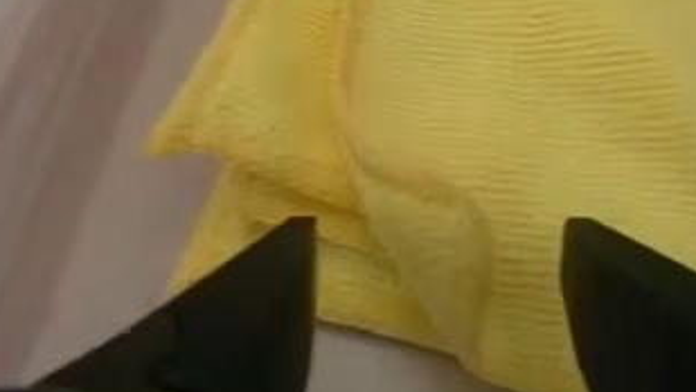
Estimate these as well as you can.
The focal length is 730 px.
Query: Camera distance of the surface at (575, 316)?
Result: Around 10.0 centimeters.
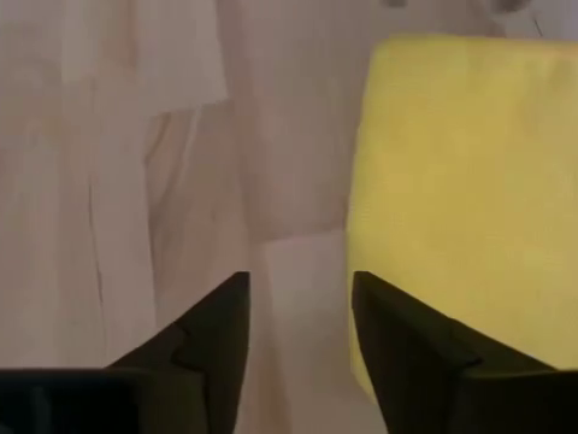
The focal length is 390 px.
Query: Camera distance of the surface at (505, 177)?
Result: Around 16.5 centimeters.
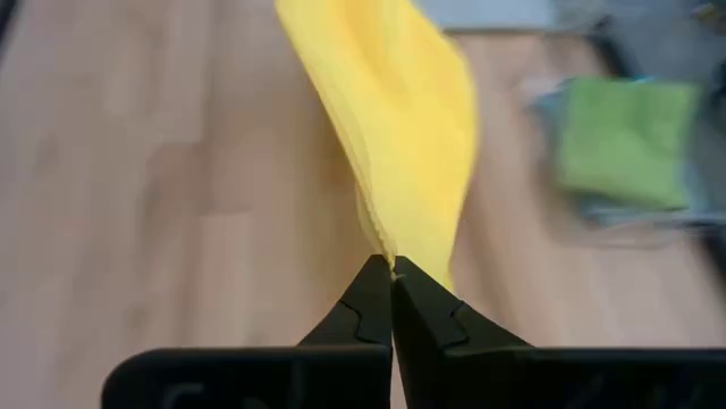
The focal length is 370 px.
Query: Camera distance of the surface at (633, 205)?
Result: Around 36.8 centimeters.
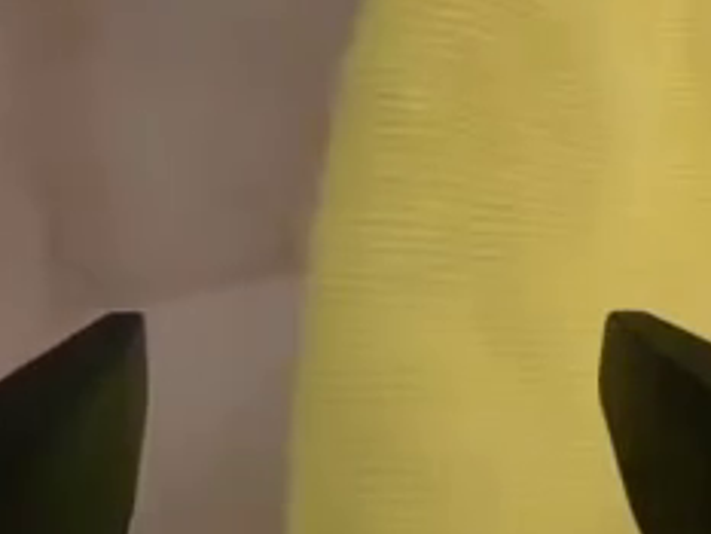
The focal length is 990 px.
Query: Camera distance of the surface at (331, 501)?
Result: Around 17.7 centimeters.
